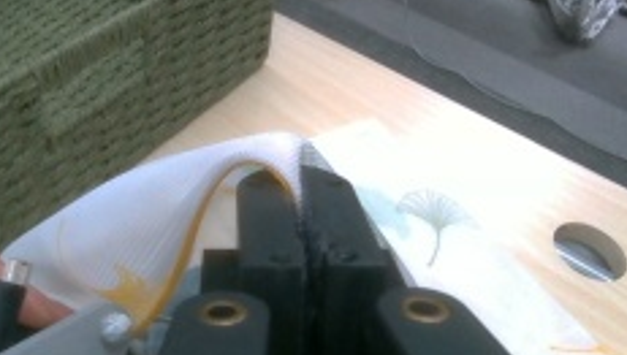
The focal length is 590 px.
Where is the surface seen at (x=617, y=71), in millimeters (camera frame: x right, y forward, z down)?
(901, 1902, -319)

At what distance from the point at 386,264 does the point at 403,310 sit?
0.036ft

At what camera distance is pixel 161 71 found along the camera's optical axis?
1.251 ft

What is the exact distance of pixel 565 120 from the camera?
169.2cm

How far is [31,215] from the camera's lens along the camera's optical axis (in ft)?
1.08

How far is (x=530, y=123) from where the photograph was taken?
1644mm

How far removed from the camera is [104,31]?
0.31 metres

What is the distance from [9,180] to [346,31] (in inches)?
62.31

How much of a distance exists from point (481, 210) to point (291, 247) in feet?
1.23

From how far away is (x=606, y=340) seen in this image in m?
0.38

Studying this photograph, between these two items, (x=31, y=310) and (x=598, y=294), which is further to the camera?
(x=598, y=294)

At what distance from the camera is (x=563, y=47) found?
193.7 cm

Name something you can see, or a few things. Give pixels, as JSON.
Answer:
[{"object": "white cloth", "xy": [134, 210]}]

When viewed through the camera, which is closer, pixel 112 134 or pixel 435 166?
pixel 112 134

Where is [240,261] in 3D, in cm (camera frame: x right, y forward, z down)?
(-1.0, 8.0, 1.1)

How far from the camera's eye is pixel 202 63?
422 mm

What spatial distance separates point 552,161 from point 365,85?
0.16 m

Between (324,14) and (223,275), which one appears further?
(324,14)
